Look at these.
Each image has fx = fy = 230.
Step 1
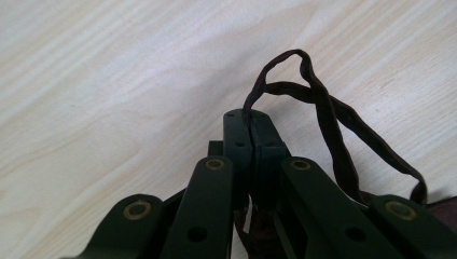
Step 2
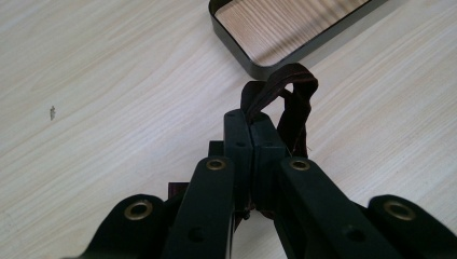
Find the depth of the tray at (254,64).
The scene depth at the tray at (254,64) is 21.4 cm.

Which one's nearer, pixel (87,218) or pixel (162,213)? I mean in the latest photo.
The nearer to the camera, of pixel (87,218) and pixel (162,213), is pixel (162,213).

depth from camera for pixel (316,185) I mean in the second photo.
Measured from the camera, pixel (316,185) is 6.8 cm away.

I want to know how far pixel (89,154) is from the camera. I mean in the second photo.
Pixel (89,154) is at a depth of 23.3 cm.

